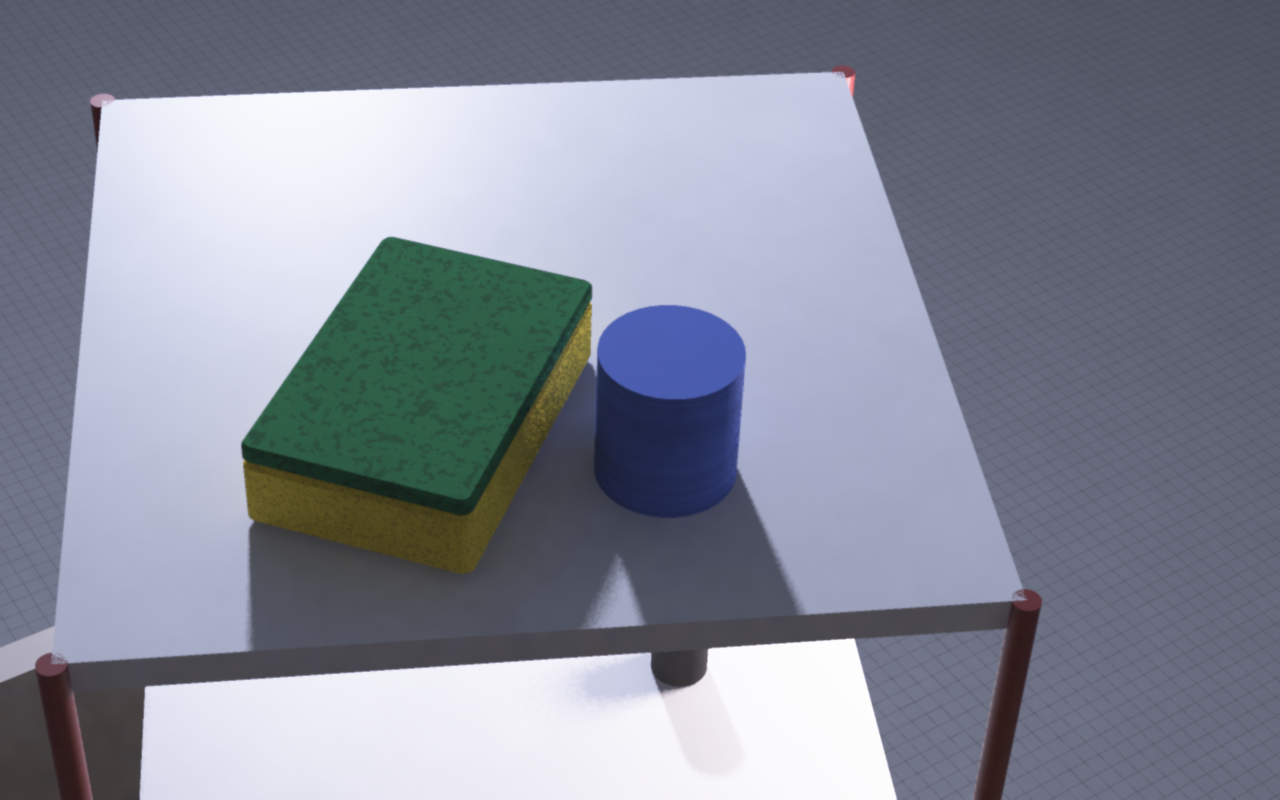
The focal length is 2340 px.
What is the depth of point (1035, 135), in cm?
299.0
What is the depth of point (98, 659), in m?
0.616
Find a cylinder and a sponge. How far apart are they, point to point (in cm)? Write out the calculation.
Cylinder: at (668, 410), depth ≈ 63.8 cm
Sponge: at (419, 404), depth ≈ 65.4 cm
Offset across the image ≈ 6.9 cm
Depth offset = 65.4 - 63.8 = 1.6 cm
Straight-line distance = sqrt(offset across the image^2 + depth offset^2) = sqrt(6.9^2 + 1.6^2) = 7.1 cm
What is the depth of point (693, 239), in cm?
76.6
